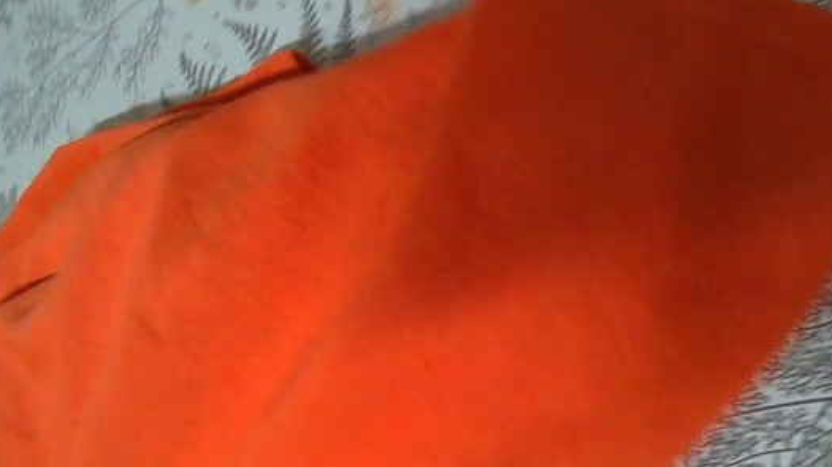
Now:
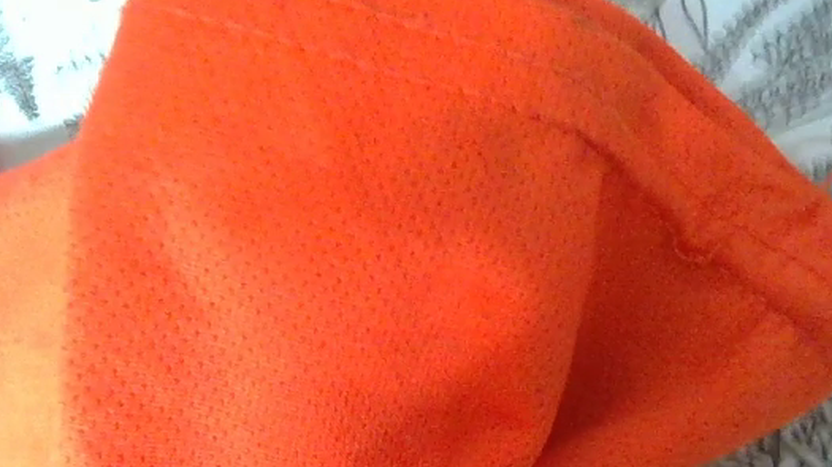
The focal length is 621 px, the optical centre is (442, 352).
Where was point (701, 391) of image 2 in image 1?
[792, 269]
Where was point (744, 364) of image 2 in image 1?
[816, 254]
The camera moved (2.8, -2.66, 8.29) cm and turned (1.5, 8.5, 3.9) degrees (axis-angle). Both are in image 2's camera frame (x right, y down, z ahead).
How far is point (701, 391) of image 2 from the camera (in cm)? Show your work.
Match in image 1: (792, 269)
Lens distortion: small
With the camera's turn undone = (792, 269) rotated by (-1.5, -8.5, -3.9) degrees = (673, 272)
Disparity in y = 272 - 391 = -119 px
Pixels from centre = 272 - 352 = -80 px
Depth = (focal length * move down - pixels from centre * move ahead) / disparity = (621 * (-2.66) - (-80) * 8.29) / (-119) = (-1651.86 - (-663.2)) / (-119) = -988.66 / (-119) = 8.3 cm
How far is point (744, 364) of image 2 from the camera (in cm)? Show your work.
Match in image 1: (816, 254)
Lens distortion: small
With the camera's turn undone = (816, 254) rotated by (-1.5, -8.5, -3.9) degrees = (693, 257)
Disparity in y = 257 - 364 = -107 px
Pixels from centre = 257 - 352 = -95 px
Depth = (focal length * move down - pixels from centre * move ahead) / disparity = (621 * (-2.66) - (-95) * 8.29) / (-107) = (-1651.86 - (-787.55)) / (-107) = -864.31 / (-107) = 8.1 cm
